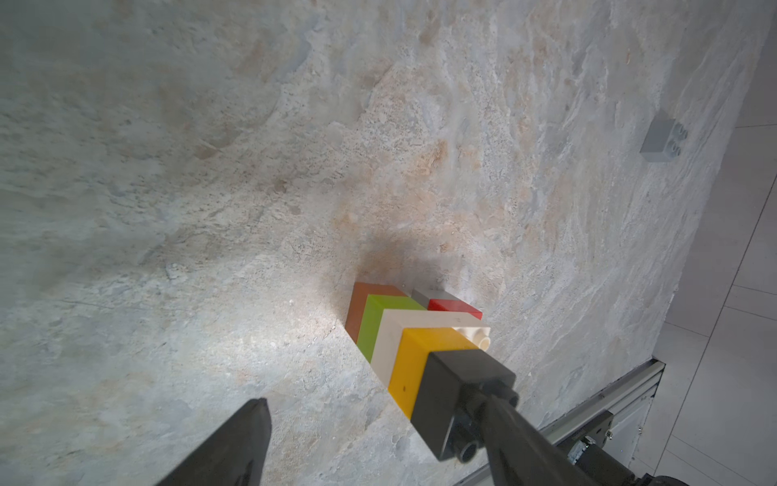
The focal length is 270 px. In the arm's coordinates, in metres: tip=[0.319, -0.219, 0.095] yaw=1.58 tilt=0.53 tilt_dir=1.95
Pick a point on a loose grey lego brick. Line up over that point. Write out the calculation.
Loose grey lego brick: pixel (663, 141)
Spot straight below the gripper: (314, 312)
Offset right in the picture ≈ 0.360 m
Offset up in the picture ≈ 0.102 m
Picture right, in the arm's axes = (cos(yaw), sin(yaw)) = (cos(1.58), sin(1.58)) = (-0.009, 1.000)
Picture up, in the arm's axes = (-sin(yaw), cos(yaw)) = (-1.000, -0.009)
Move = offset right × picture right + offset up × picture up = 0.360 × (-0.009, 1.000) + 0.102 × (-1.000, -0.009) = (-0.105, 0.359) m
New position = tip + move = (0.319, -0.219) + (-0.105, 0.359) = (0.214, 0.140) m
Distance to move = √((-0.105)² + 0.359²) = 0.374 m
Lined up already (within 0.02 m)? 0.374 ≥ 0.02, so no
